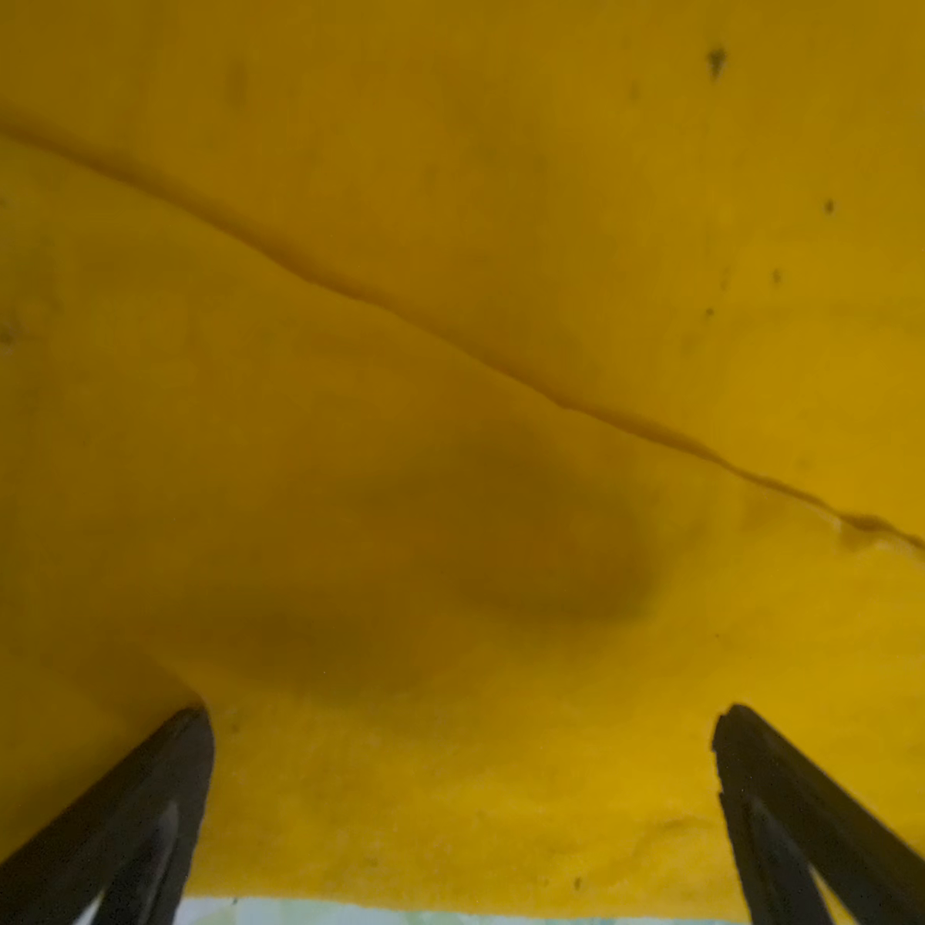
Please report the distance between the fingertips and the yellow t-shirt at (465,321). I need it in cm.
About 7.2 centimetres

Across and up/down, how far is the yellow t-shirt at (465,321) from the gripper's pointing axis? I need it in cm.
Right 0.1 centimetres, then up 6.5 centimetres

